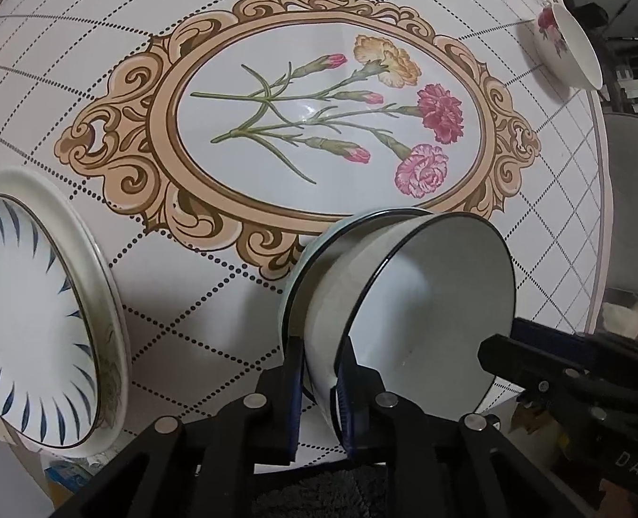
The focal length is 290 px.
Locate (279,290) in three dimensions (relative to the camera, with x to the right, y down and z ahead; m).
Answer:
(-0.025, 0.020, 0.180)

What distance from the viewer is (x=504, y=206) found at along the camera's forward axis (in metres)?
0.212

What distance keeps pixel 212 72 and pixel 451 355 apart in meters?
0.227

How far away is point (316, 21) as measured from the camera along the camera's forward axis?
15.2cm

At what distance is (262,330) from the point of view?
7.18 inches

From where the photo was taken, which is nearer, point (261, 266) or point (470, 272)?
point (470, 272)

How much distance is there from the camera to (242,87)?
0.152m

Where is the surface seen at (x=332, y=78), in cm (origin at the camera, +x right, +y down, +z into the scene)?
(0.9, -11.8, 16.3)

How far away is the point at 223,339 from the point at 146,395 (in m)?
0.083

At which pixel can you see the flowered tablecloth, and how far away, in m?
(219,278), 0.170 m

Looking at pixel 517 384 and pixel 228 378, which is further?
pixel 228 378

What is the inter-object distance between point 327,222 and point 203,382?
0.140m

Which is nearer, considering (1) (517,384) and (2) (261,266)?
(1) (517,384)

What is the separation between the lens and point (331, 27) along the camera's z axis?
15.5 cm

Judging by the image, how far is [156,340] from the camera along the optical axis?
0.167m

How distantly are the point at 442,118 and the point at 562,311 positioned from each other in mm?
289

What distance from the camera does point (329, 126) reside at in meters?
0.169

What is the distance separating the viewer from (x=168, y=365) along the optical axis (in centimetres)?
17.1
